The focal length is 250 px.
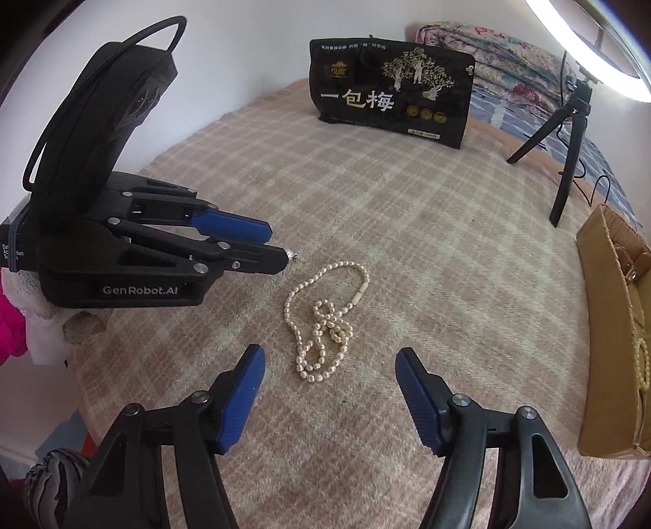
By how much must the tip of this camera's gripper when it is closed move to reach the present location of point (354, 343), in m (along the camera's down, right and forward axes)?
(0.002, 0.016, 0.024)

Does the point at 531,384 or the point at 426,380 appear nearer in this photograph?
the point at 426,380

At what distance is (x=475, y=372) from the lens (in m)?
0.13

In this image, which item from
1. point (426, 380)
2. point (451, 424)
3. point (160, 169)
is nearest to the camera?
point (451, 424)

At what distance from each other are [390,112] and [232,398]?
37.3 centimetres

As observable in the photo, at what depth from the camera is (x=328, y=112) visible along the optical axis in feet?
1.08

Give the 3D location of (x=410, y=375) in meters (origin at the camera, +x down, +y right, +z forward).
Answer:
(0.037, 0.034, 0.092)

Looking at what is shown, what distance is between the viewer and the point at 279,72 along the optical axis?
1.403ft

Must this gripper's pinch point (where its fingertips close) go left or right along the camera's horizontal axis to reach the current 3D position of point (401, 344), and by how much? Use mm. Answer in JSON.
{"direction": "right", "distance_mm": 46}

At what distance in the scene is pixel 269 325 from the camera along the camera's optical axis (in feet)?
0.54

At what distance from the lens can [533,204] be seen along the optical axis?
0.22 metres

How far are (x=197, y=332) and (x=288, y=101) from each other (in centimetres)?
48.1

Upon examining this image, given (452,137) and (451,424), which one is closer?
(451,424)

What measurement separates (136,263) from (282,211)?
0.508 ft

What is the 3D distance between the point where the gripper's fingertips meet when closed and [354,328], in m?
0.04

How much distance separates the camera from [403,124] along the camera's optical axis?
291 mm

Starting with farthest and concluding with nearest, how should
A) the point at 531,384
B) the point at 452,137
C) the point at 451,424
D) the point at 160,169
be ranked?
the point at 160,169
the point at 452,137
the point at 531,384
the point at 451,424

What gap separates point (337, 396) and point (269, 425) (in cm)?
4.5

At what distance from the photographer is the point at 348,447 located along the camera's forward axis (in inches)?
4.71

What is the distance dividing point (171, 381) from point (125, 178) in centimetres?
14.9

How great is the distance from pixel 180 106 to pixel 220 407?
1.665ft

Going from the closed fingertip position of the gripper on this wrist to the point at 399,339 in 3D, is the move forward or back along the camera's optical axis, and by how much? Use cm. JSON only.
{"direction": "forward", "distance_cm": 2.3}

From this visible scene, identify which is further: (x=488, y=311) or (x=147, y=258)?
(x=488, y=311)

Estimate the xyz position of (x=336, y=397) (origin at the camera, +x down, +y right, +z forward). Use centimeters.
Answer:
(6.8, 0.5, 13.7)

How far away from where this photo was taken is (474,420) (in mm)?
60

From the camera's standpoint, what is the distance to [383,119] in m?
0.30

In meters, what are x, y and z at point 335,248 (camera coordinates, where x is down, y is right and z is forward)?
(-0.027, 0.006, 0.195)
